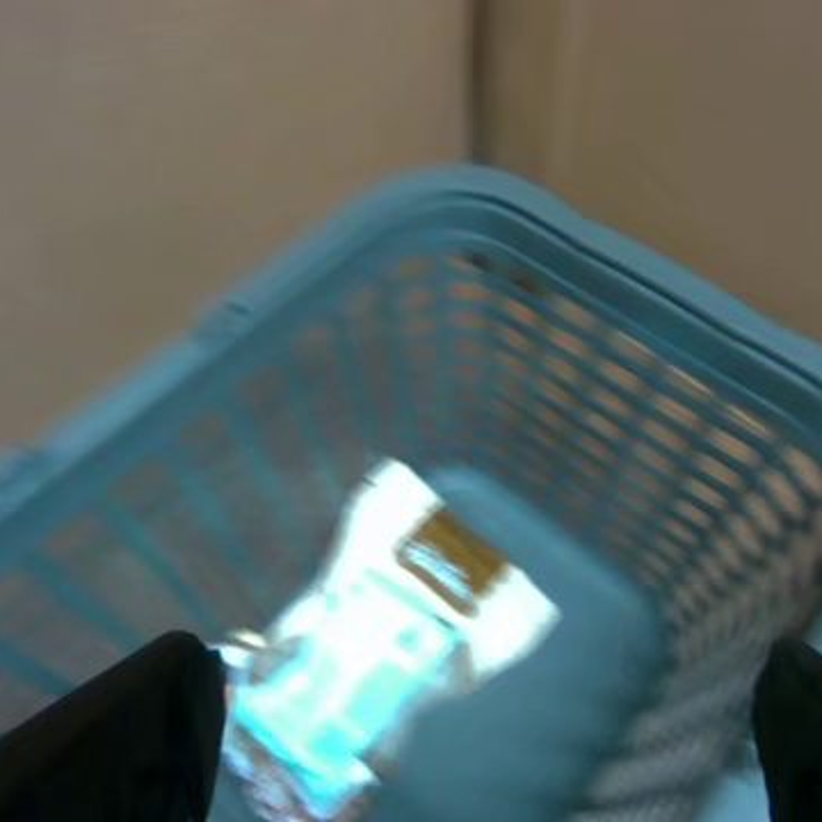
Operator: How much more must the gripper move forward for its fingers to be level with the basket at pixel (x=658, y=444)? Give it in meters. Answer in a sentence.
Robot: The along-axis distance from the fingertips to the basket at pixel (x=658, y=444) works out to 0.296 m.
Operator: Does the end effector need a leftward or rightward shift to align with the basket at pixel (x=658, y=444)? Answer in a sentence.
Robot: From the hand's current position, the basket at pixel (x=658, y=444) is to the right.
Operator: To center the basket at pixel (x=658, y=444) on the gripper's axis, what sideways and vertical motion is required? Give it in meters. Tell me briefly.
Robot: Move the gripper 0.103 m right and 0.127 m down.
